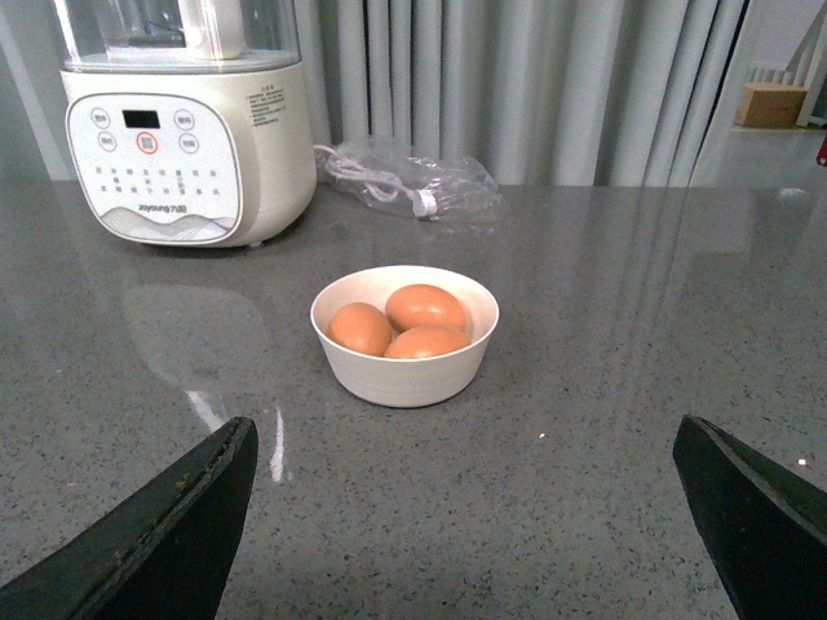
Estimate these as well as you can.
Prompt: How far off is the egg at [359, 328] from the hand's fingertips? Measure in mm. Tell me briefly.
Response: Distance is 221 mm.

Prompt: Measured only along the gripper's pointing direction, how far away from the fingertips is the white bowl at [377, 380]? Measure in mm. Tell me briefly.
Response: About 161 mm along the axis.

Prompt: Left or right of the gripper: the white bowl? Tell me briefly.
Response: Easy: left.

